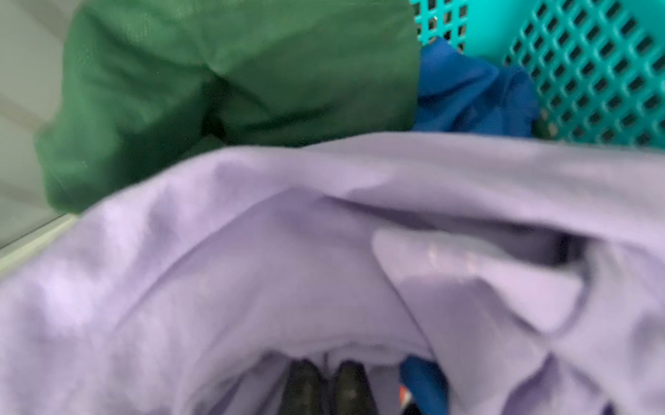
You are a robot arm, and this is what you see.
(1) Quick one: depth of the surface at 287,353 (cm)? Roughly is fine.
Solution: Close to 10 centimetres.
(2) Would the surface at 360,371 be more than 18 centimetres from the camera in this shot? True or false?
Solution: False
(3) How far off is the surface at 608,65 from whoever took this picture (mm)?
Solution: Close to 170 millimetres.
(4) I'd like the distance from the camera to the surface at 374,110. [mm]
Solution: Around 191 millimetres.
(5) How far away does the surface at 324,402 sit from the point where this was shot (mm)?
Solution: 90 millimetres from the camera.
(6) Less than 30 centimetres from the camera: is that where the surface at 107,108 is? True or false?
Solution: True
